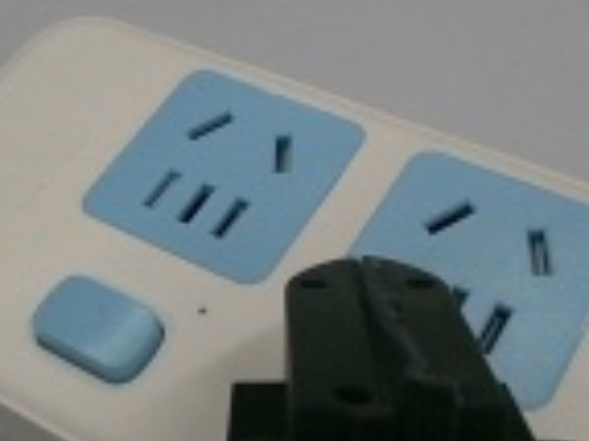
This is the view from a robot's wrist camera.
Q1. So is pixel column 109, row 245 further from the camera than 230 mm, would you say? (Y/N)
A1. N

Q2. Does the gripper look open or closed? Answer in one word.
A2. Closed

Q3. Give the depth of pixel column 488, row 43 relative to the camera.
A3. 193 mm

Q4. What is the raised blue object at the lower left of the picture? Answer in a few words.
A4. A blue switch

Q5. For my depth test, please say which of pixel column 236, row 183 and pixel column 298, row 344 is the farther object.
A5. pixel column 236, row 183

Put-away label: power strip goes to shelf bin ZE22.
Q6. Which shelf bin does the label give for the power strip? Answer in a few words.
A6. Bin ZE22

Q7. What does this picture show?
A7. A white power strip with blue socket panels and a blue switch lies on a grey surface, with a dark gripper part in front of it.

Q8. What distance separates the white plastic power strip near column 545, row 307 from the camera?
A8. 119 mm

